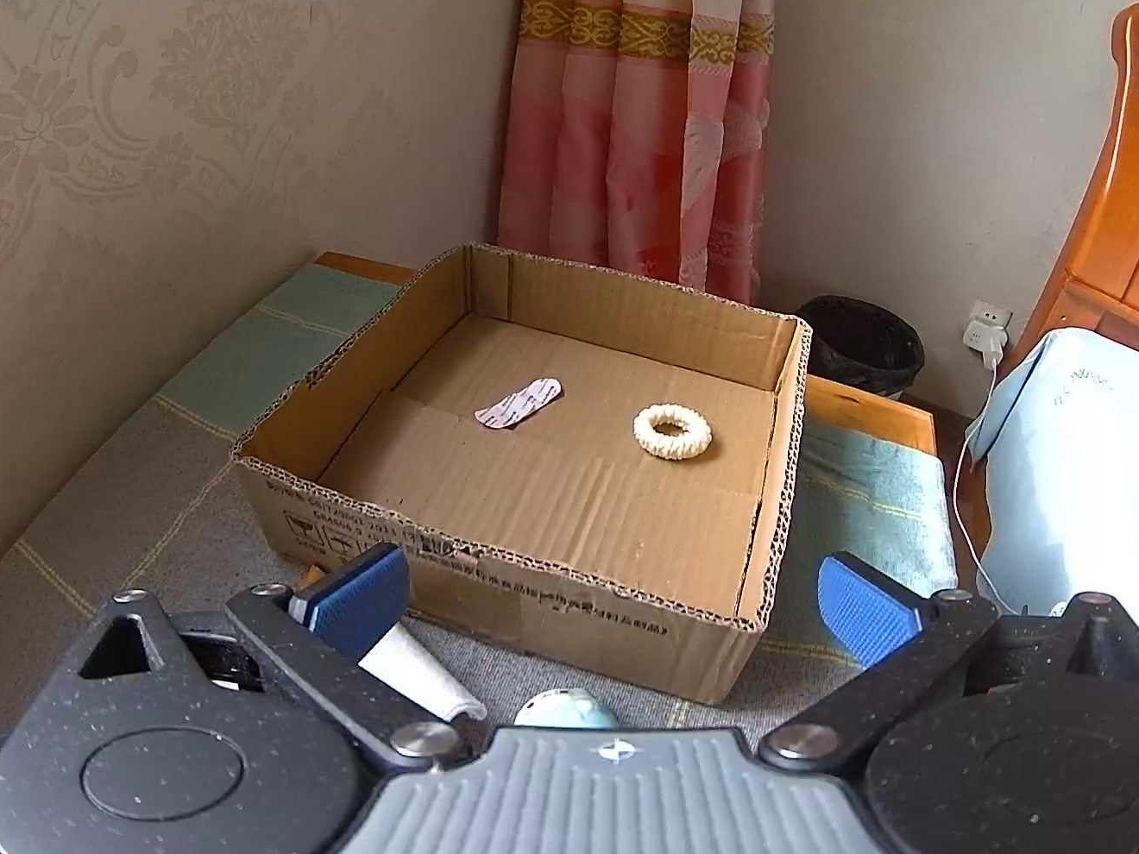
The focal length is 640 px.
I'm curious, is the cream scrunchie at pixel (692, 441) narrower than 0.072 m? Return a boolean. true
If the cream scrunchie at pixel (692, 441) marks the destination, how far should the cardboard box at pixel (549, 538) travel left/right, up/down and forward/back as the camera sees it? right 0.080 m, up 0.047 m, forward 0.053 m
